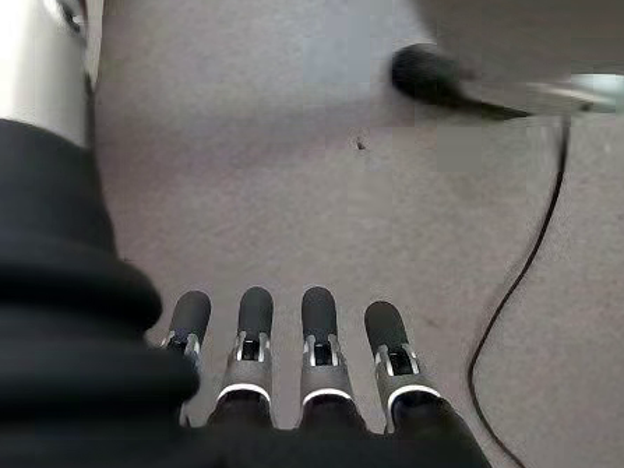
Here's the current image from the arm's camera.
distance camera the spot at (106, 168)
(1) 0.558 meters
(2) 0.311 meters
1

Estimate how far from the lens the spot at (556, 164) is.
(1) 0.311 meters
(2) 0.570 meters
2

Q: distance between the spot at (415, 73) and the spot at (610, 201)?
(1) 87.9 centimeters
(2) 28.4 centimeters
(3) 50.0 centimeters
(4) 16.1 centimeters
2

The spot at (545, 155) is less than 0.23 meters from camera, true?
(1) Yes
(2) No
2

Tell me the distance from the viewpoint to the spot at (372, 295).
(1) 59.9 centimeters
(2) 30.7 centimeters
1

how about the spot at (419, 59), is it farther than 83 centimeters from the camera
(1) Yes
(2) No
2

